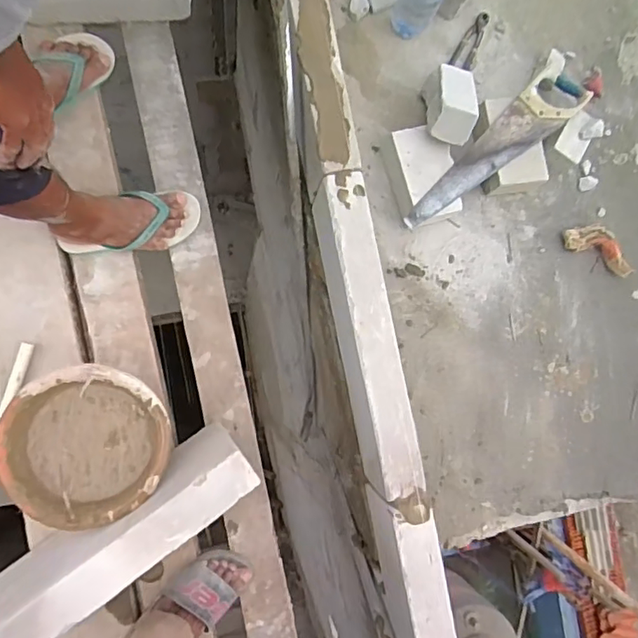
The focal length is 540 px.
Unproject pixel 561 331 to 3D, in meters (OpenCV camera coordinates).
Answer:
(0.568, 0.030, 1.257)

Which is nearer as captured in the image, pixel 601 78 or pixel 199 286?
pixel 199 286

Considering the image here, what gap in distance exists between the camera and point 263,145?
1938 millimetres

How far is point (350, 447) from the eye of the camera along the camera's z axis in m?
1.217

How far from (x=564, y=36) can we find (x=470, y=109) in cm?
48.0

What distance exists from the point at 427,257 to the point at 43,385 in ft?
2.678

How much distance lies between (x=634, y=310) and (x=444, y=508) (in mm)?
655

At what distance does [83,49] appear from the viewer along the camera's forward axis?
1.035m

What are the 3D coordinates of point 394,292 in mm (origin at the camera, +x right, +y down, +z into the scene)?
(170, -61, 1206)

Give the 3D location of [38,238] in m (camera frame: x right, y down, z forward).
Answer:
(-0.540, -0.155, 1.032)

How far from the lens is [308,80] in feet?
3.276

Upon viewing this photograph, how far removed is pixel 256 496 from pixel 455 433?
0.458 meters

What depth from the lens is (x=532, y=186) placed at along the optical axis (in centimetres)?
124.7

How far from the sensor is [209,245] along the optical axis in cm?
108.5

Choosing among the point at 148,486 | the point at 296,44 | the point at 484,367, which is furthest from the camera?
the point at 484,367

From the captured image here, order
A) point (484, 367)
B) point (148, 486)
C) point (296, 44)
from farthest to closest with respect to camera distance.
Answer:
1. point (484, 367)
2. point (296, 44)
3. point (148, 486)

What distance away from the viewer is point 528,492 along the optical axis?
1215 millimetres

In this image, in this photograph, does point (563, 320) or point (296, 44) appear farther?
point (563, 320)

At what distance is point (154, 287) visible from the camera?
1936mm

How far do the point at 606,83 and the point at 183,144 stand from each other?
104.9 cm

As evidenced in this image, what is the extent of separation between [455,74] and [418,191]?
28.8 centimetres

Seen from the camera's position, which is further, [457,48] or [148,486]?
[457,48]

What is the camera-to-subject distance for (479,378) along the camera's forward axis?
3.954 feet
